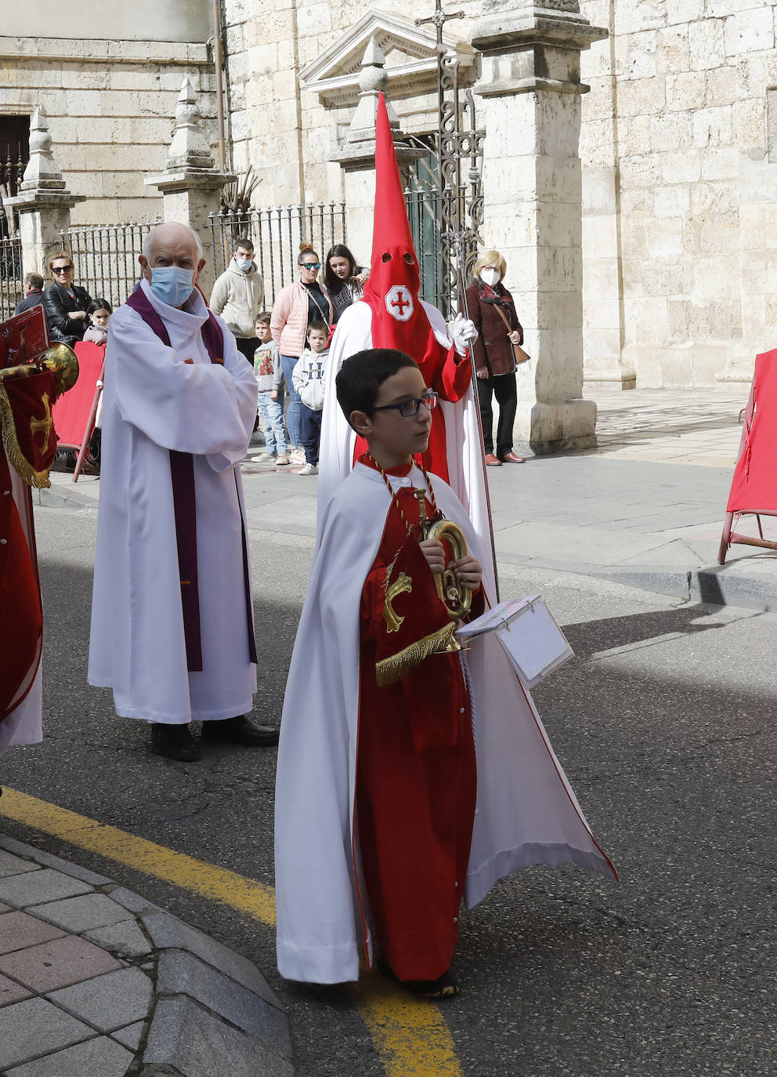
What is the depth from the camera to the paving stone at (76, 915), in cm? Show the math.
Opposite edges: (32, 910), (131, 919)
Physical size parallel to the image plane ≈ 23.0 cm
Size in the image = √((131 - 32)² + (919 - 910)²) = 99 px
Focal length ≈ 1380 px
Distance = focal length · physical size / size in the image = 1380 · 23.0 / 99 = 320.6 cm
